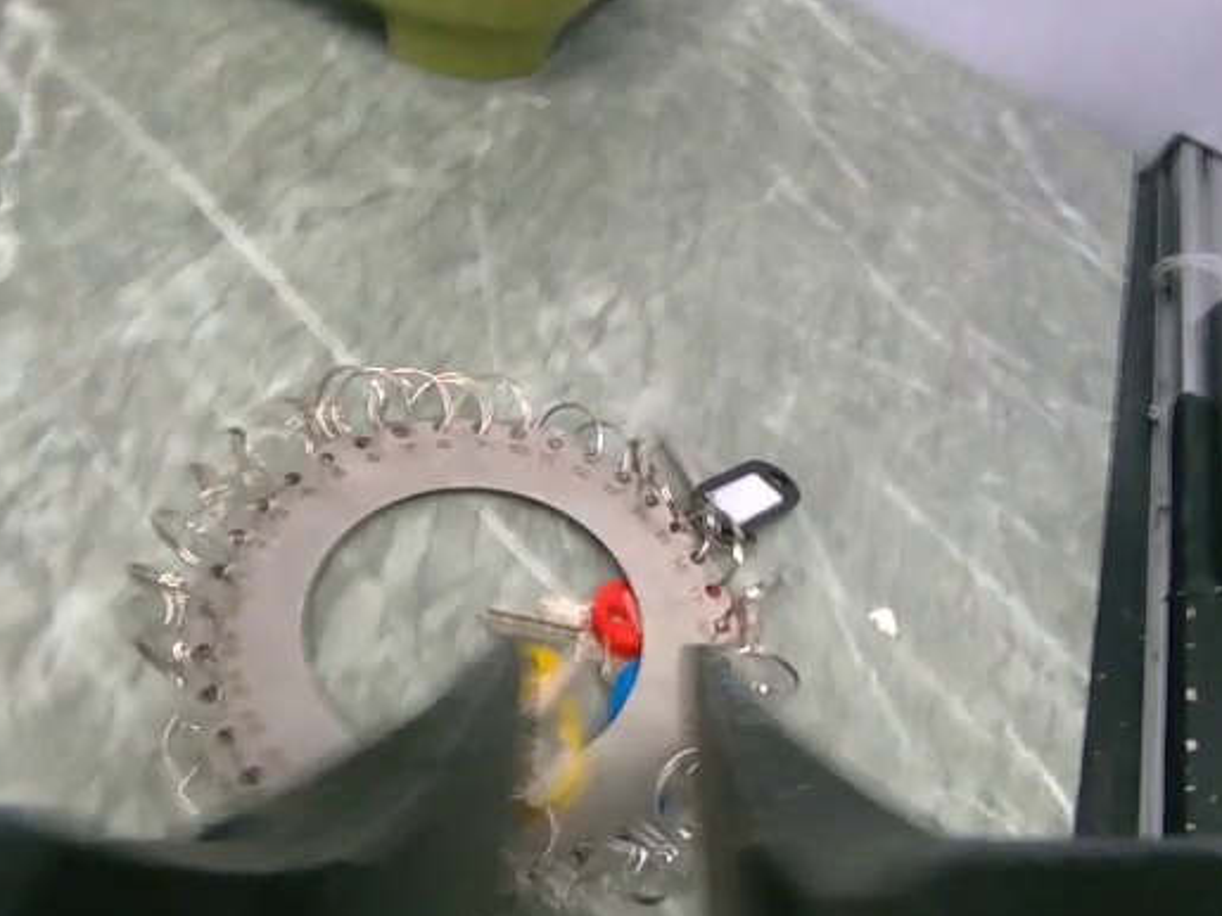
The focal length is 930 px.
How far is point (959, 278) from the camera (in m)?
0.42
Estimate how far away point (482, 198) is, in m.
0.34
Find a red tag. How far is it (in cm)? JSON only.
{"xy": [615, 613], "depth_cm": 26.0}
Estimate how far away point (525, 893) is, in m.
0.21
